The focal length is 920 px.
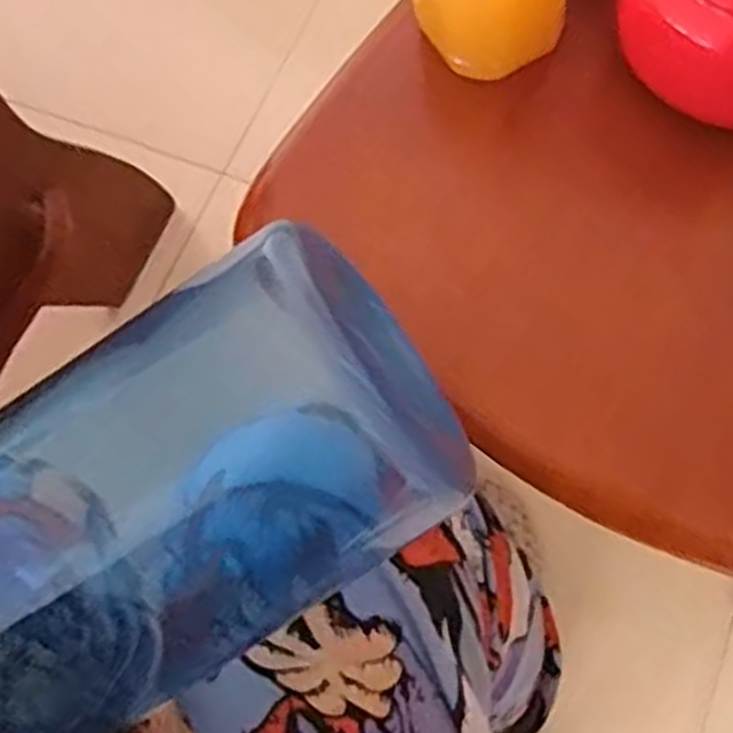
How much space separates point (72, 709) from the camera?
1.297ft

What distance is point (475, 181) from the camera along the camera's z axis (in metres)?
0.45

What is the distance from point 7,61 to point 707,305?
0.93 m

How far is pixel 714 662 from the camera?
746 mm

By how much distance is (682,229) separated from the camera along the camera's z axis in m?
0.43

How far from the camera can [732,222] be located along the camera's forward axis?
16.89 inches

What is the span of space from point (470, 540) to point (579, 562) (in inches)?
16.19

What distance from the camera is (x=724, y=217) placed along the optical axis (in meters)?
0.43

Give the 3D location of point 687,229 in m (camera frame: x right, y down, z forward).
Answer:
(0.161, -0.069, 0.433)

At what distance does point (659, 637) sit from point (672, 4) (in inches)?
21.83

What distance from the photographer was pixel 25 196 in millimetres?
720

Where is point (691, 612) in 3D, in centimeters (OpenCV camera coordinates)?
(27.7, 20.6, 75.9)

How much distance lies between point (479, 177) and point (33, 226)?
420 millimetres

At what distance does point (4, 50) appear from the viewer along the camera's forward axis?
1.08 meters

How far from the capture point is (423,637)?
37.7 cm

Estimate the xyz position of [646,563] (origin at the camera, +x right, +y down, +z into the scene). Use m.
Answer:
(0.244, 0.167, 0.776)
